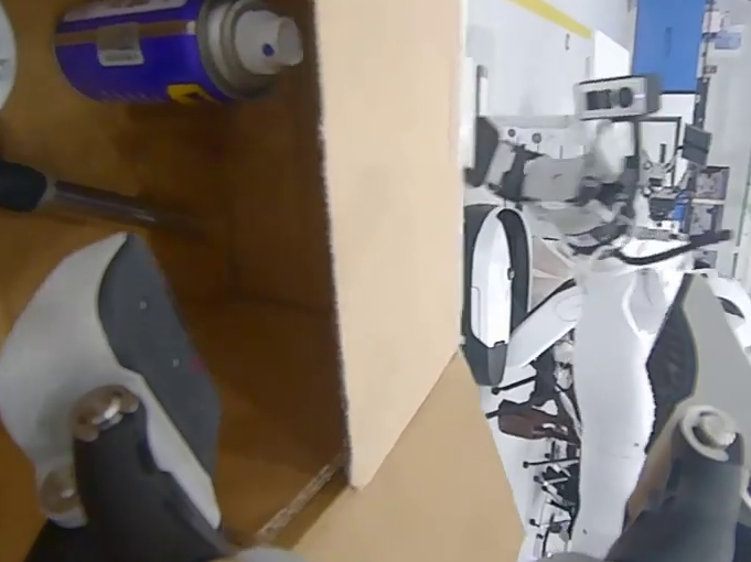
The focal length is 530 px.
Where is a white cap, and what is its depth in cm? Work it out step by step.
Position in the image: (265, 39)
Endpoints: (264, 8), (271, 74)
Span in the image = √((271 - 264)² + (74 - 8)²) = 66 px
Real span ≈ 2.4 cm
Distance = focal length × real span / span in the image = 530 × 2.4 / 66 = 19.3 cm
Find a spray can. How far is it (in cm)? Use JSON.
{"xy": [202, 43], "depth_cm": 18.4}
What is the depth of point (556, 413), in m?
2.949
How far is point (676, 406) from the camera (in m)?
0.096
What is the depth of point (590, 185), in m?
0.400
